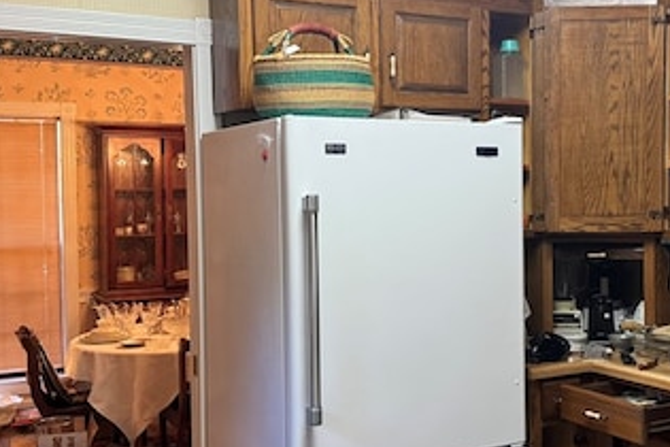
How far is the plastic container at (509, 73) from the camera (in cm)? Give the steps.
Endpoints: (509, 37), (509, 101)
Real size: about 24.5 cm
Apparent size = 101 - 37 = 64 px
Focal length: about 960 px
Distance = focal length * real size / apparent size = 960 * 24.5 / 64 = 367.5 cm
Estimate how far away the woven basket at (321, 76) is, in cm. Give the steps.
Endpoints: (252, 70), (373, 71)
Real size: about 36.2 cm
Apparent size = sqrt((373 - 252)^2 + (71 - 70)^2) = 121 px
Distance = focal length * real size / apparent size = 960 * 36.2 / 121 = 287.2 cm
